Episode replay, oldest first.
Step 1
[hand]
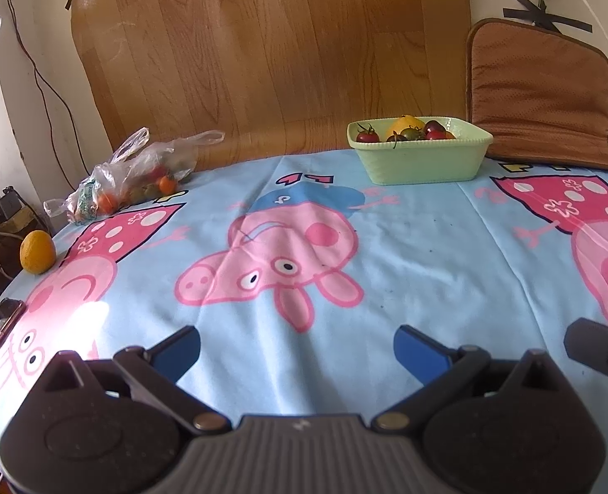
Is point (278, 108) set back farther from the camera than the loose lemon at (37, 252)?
yes
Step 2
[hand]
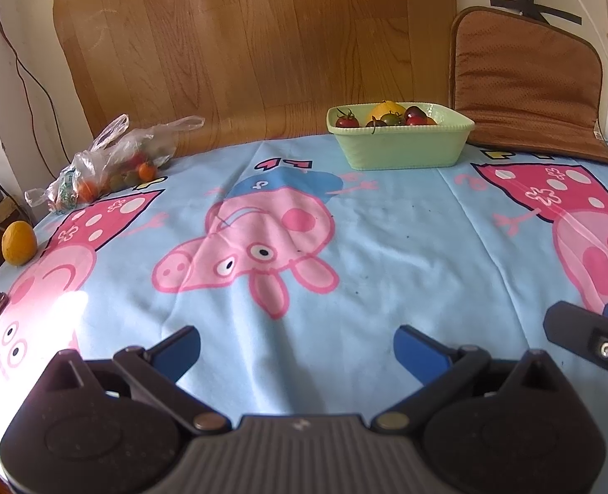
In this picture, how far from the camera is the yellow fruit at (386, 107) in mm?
361
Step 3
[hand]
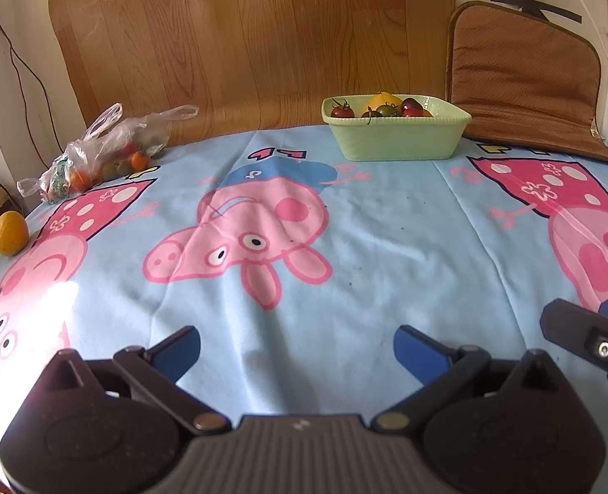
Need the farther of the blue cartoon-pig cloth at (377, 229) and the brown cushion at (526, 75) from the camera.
brown cushion
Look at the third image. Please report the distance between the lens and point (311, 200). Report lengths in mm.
274
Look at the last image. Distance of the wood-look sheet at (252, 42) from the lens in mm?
427
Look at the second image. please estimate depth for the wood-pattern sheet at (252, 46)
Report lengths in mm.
433
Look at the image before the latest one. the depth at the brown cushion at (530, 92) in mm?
402
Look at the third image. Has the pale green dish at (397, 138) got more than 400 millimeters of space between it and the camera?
no
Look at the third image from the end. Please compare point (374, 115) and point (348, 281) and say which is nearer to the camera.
point (348, 281)
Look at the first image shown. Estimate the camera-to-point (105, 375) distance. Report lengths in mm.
74
